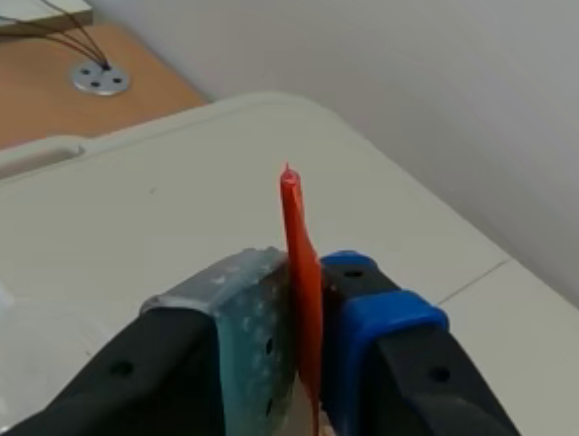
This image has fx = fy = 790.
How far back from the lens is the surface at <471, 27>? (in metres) 0.75 metres
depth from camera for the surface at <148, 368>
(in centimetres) 9 centimetres
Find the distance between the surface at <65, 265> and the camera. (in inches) 21 inches
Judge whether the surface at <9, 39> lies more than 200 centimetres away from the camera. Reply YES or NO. NO
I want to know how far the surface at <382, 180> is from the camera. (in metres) 0.67 metres
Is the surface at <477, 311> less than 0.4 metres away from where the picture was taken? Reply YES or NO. NO
